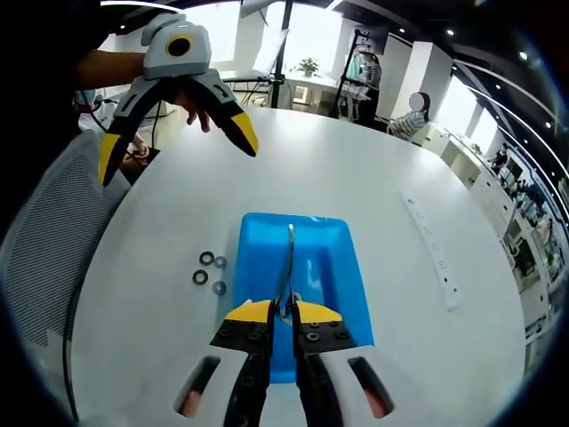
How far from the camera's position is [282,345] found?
160 mm

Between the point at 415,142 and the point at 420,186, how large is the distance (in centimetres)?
367.6

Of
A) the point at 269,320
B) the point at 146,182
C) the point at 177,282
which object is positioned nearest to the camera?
the point at 269,320

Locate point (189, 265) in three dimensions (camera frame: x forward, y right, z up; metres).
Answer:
(0.204, -0.117, -0.059)

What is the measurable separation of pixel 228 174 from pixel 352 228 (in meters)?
0.237

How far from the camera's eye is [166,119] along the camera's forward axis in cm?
228.8

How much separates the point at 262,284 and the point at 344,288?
9.2 centimetres

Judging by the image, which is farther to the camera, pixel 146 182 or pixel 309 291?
pixel 146 182

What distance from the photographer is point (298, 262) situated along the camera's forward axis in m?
0.229

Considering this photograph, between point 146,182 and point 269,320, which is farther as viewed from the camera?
point 146,182

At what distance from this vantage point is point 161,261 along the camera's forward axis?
0.197 m

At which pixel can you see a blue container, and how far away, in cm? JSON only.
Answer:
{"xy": [333, 268], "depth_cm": 22.2}

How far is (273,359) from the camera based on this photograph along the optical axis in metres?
0.148

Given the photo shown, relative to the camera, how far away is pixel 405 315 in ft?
0.632

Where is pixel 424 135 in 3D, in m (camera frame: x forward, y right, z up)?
(2.795, 2.845, 1.679)

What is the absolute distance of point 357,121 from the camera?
199.7cm

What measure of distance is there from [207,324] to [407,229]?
14.17 inches

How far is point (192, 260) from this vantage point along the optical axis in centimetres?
20.9

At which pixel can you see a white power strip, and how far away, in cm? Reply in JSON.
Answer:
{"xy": [435, 245], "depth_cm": 28.9}
